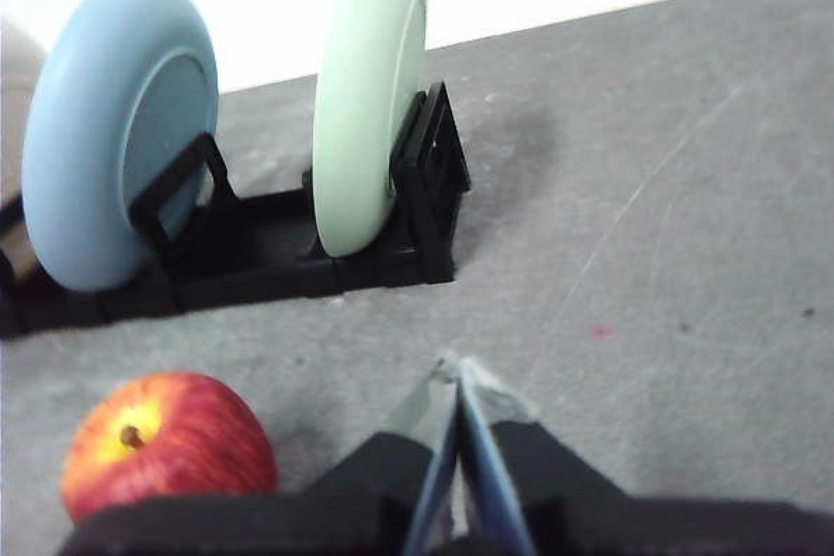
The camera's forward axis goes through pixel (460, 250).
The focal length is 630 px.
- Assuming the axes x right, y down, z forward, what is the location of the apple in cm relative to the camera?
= (-10.1, 6.5, 22.4)
